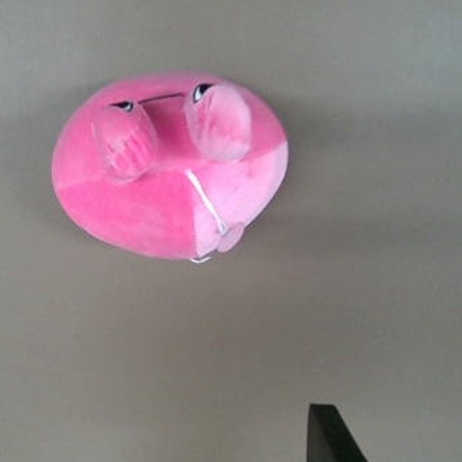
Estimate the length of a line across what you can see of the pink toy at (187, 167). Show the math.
Real size ≈ 17.1 cm
Edge pixels: (65, 127), (272, 196)
Apparent size = √((272 − 65)² + (196 − 127)²) = 218 px
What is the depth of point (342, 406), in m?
0.580
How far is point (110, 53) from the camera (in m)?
0.476
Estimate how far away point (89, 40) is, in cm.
47.2
